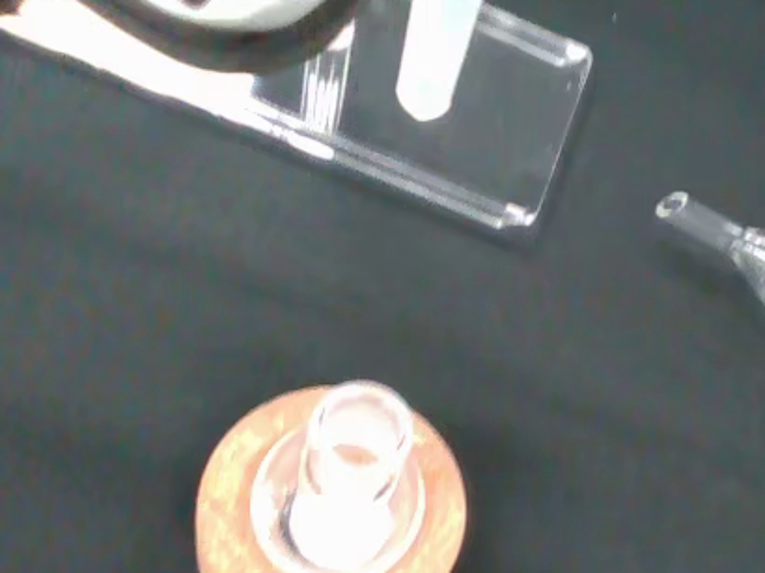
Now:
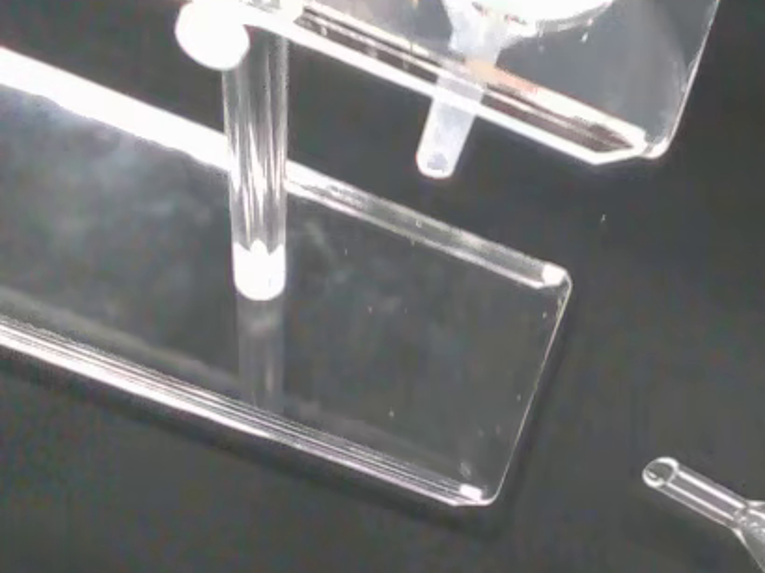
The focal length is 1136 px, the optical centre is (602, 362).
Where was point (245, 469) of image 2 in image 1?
[324, 185]
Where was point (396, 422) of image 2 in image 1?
[447, 159]
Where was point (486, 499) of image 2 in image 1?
[525, 220]
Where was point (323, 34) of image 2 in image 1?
out of view
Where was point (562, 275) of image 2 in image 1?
[583, 53]
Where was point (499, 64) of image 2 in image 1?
out of view
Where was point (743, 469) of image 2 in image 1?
[737, 215]
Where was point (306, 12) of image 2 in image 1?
out of view
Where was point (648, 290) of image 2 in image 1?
[654, 71]
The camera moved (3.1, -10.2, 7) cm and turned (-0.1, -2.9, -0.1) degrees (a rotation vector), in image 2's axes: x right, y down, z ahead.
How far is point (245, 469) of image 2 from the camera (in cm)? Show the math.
Match in image 1: (324, 185)
Lens distortion: small
Corrected for the turn = (324, 185) rotated by (0.1, 2.9, 0.1) degrees = (384, 184)
Disparity in y = 184 - 469 = -285 px
Pixels from centre = 184 - 362 = -178 px
Depth = (focal length * move down - pixels from centre * move ahead) / disparity = (1136 * (-10.2) - (-178) * 7) / (-285) = (-11587.2 - (-1246)) / (-285) = -10341.2 / (-285) = 36.3 cm
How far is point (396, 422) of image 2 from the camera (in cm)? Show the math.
Match in image 1: (447, 159)
Lens distortion: small
Corrected for the turn = (447, 159) rotated by (0.1, 2.9, 0.1) degrees = (506, 158)
Disparity in y = 158 - 422 = -264 px
Pixels from centre = 158 - 362 = -204 px
Depth = (focal length * move down - pixels from centre * move ahead) / disparity = (1136 * (-10.2) - (-204) * 7) / (-264) = (-11587.2 - (-1428)) / (-264) = -10159.2 / (-264) = 38.5 cm
